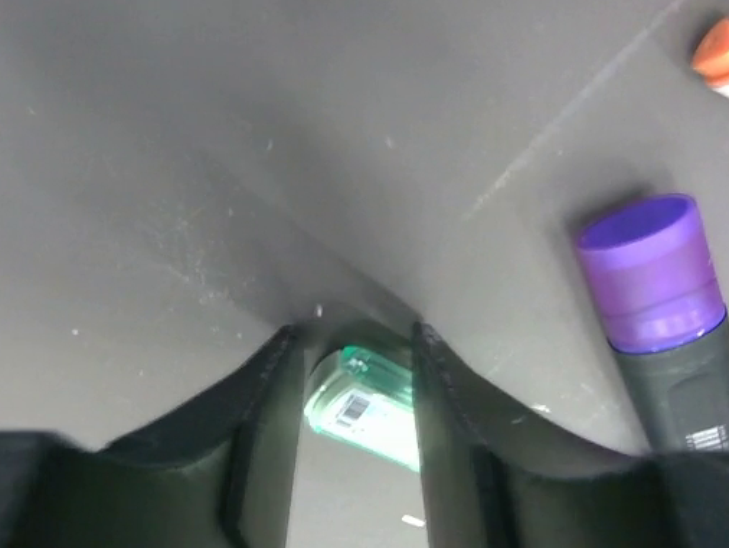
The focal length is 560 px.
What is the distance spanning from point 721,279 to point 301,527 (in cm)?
14.8

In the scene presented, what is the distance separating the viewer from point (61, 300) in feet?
0.471

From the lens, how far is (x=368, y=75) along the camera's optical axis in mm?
116

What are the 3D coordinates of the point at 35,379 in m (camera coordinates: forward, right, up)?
(0.157, -0.094, -0.030)

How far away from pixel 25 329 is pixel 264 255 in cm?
7.0

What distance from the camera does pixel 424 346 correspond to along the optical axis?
0.126 metres

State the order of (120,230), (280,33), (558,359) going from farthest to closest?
(558,359), (120,230), (280,33)

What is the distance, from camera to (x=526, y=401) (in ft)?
0.536

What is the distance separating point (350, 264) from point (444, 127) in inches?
1.57

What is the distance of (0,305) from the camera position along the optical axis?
0.144 m

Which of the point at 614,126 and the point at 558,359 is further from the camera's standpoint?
the point at 558,359

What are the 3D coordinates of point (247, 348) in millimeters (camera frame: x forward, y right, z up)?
(152, -32, -20)

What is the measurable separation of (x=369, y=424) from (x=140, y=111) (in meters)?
0.097

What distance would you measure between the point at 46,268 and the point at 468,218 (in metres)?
0.105

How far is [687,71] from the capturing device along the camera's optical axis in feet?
0.382

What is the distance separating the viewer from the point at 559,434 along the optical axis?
0.079 metres

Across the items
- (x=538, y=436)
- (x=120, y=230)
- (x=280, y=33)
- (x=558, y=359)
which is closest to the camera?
(x=538, y=436)

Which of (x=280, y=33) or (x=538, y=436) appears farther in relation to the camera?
(x=280, y=33)

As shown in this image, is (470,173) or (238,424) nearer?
(238,424)

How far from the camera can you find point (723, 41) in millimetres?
108

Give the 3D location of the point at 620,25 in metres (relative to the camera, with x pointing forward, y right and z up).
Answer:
(0.112, 0.051, 0.050)

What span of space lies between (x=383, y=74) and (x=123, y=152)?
6.0cm

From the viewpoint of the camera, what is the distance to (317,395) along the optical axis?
15.2 centimetres
